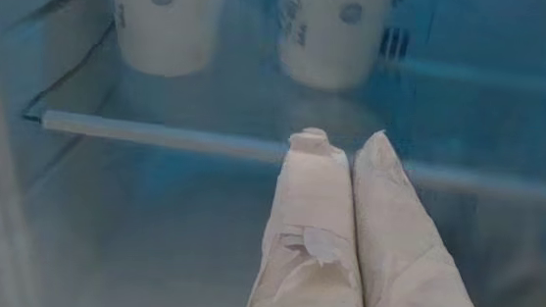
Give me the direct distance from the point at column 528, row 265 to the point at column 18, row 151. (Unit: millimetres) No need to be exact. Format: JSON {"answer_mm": 280}
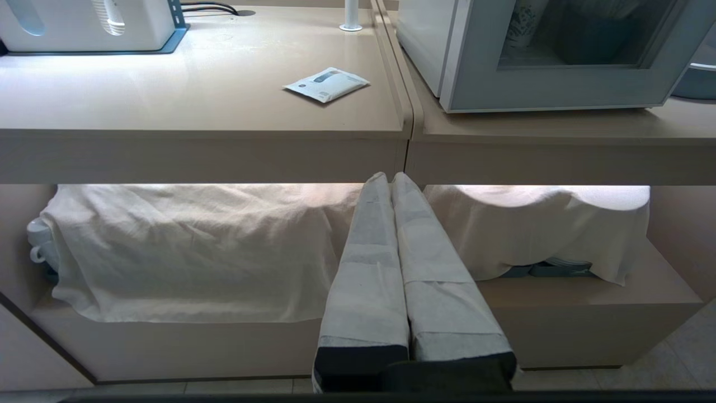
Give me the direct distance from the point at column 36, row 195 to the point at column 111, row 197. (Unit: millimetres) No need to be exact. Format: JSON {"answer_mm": 166}
